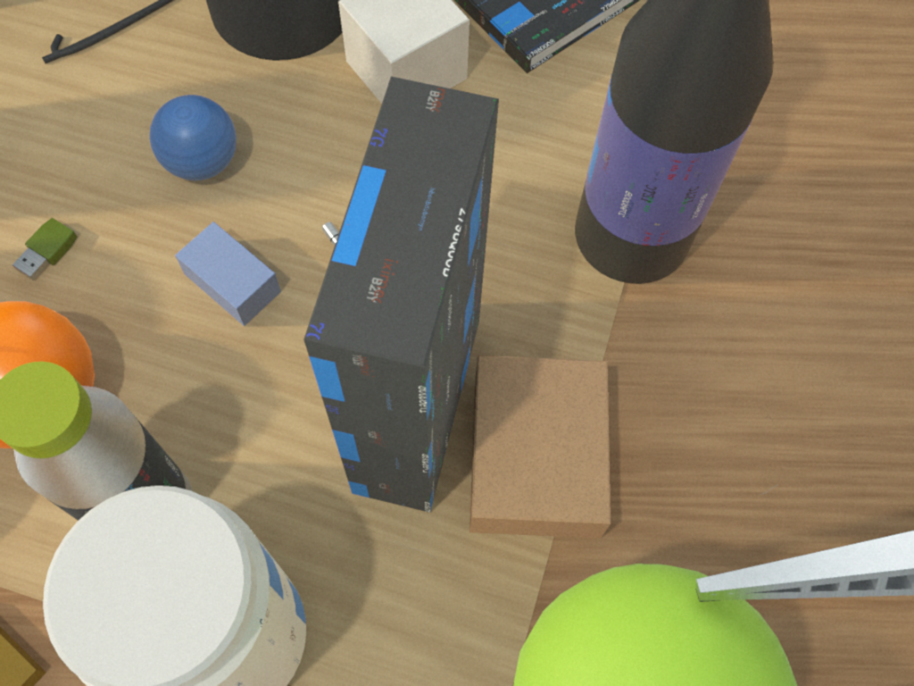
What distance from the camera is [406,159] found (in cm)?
31.7

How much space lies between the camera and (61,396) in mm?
329

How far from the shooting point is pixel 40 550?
0.443 metres

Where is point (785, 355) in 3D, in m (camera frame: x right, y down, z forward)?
(0.162, 0.006, 0.488)

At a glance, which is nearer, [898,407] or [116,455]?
[116,455]

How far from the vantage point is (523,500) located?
425mm

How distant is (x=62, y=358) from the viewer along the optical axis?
1.402 feet

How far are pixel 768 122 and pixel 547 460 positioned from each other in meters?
0.242

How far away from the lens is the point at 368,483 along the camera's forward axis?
43.0 cm

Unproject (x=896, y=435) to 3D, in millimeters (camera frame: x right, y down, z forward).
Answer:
(209, 44, 473)

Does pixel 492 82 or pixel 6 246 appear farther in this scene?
pixel 492 82

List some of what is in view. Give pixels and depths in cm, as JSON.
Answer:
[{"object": "ball", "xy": [193, 138], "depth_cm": 48.5}, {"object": "block", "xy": [405, 41], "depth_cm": 49.9}]

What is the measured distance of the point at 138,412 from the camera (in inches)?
18.48

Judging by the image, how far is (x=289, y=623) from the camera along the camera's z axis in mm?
379

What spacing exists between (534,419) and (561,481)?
30mm

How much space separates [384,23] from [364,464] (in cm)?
23.4

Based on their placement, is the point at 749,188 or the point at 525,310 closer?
the point at 525,310

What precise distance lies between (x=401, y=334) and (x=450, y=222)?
0.133 feet
